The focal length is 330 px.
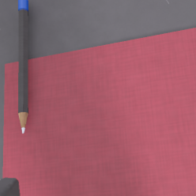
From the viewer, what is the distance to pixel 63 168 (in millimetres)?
208

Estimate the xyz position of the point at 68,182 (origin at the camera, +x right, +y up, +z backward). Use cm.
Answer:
(-1.8, -5.2, -20.5)

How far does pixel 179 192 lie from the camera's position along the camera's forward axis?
0.593ft

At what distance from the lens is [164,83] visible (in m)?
0.199

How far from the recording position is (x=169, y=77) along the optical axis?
0.199 m

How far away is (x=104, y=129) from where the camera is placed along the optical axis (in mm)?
205

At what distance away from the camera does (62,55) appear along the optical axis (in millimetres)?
229

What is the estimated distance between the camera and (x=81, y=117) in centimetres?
21.3

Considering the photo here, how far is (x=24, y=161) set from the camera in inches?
8.60

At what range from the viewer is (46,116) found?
8.71 inches

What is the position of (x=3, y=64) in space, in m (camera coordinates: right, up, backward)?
(-0.067, 0.024, -0.245)
